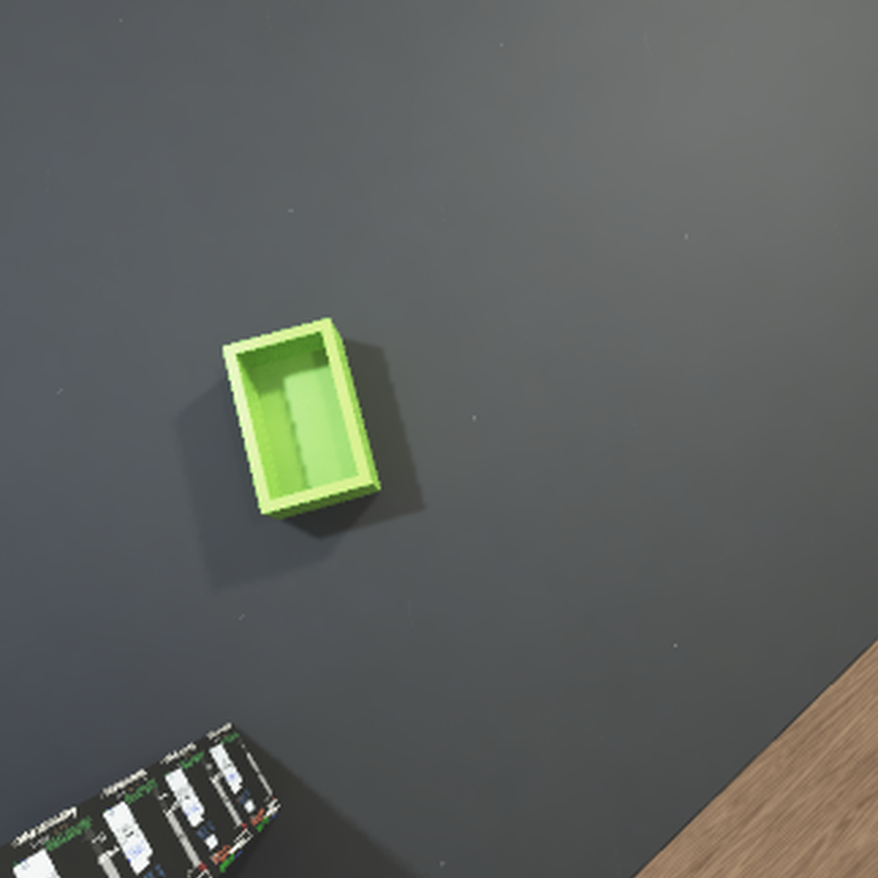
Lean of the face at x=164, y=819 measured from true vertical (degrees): 0
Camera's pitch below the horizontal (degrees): 80
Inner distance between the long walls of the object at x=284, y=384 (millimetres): 47
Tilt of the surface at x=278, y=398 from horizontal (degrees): 0
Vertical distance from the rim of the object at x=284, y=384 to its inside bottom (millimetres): 31
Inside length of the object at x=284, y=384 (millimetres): 81
